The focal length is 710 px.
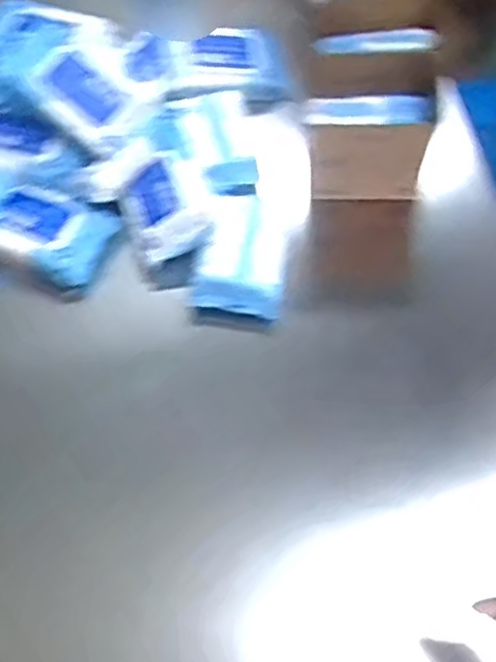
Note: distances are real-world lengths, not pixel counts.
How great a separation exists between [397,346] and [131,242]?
1.176 feet

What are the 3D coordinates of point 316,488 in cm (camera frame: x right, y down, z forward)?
(8.1, 18.5, 84.2)

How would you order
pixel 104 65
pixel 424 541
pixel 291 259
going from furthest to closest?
pixel 104 65
pixel 291 259
pixel 424 541

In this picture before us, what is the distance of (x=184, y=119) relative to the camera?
0.985 m

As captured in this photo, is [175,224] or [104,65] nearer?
[175,224]

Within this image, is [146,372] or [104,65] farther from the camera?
[104,65]

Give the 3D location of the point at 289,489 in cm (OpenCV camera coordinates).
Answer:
(5.0, 18.8, 85.1)

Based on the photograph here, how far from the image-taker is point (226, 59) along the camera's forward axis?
1057 millimetres

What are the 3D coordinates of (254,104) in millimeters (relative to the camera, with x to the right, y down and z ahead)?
(9, -348, 1076)

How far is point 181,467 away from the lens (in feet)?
2.898

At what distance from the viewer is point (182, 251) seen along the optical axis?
89.2 cm

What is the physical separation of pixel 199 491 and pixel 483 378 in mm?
372

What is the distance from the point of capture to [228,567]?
2.867 ft

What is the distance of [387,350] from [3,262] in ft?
1.627

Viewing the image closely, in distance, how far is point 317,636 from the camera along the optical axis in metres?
0.845

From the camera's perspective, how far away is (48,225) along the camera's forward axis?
0.918 metres

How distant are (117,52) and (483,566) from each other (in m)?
0.849

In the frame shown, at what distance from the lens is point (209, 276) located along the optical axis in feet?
2.866

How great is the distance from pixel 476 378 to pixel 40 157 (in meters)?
0.633

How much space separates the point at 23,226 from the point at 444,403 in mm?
569

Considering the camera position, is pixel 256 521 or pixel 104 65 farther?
pixel 104 65

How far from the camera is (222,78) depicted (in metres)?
1.062

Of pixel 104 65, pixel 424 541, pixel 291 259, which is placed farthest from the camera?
pixel 104 65
